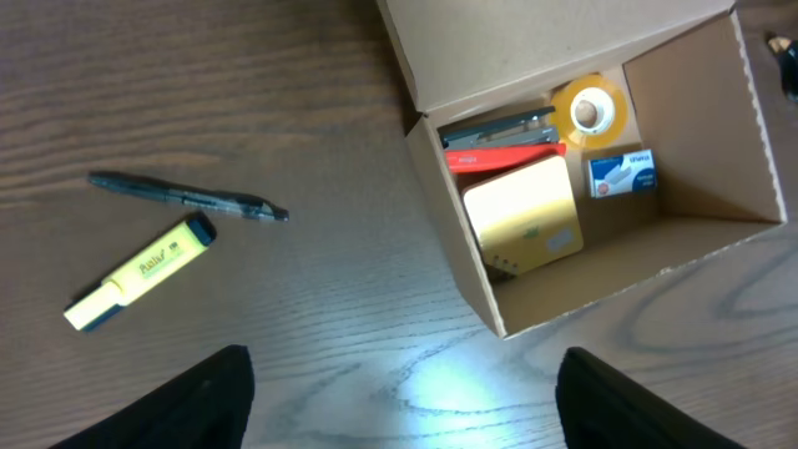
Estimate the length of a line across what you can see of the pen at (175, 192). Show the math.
True size ≈ 14.4 cm
Opposite edges: (89, 176), (289, 214)
Apparent size = √((289 - 89)² + (214 - 176)²) = 204 px
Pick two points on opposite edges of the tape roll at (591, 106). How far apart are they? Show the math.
True size ≈ 5.7 cm
Opposite edges: (558, 124), (626, 101)
Apparent size = √((626 - 558)² + (124 - 101)²) = 72 px
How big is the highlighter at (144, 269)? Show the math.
True size ≈ 11.9 cm
Opposite edges: (71, 322), (211, 223)
Apparent size = √((211 - 71)² + (322 - 223)²) = 171 px
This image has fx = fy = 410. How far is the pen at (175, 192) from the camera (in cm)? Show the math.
Distance = focal length · true size / apparent size = 410 · 14.4 / 204 = 28.9 cm
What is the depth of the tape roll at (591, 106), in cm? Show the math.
Distance = focal length · true size / apparent size = 410 · 5.7 / 72 = 32.5 cm
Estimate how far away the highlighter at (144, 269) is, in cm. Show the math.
Distance = focal length · true size / apparent size = 410 · 11.9 / 171 = 28.5 cm
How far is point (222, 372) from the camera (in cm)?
8.1
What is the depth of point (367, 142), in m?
0.312
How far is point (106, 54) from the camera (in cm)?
28.9
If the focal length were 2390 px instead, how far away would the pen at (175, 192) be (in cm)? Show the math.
Distance = focal length · true size / apparent size = 2390 · 14.4 / 204 = 168.7 cm
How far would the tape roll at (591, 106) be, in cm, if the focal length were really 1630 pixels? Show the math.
Distance = focal length · true size / apparent size = 1630 · 5.7 / 72 = 129.0 cm
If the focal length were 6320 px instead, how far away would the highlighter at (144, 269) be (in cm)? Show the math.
Distance = focal length · true size / apparent size = 6320 · 11.9 / 171 = 439.8 cm
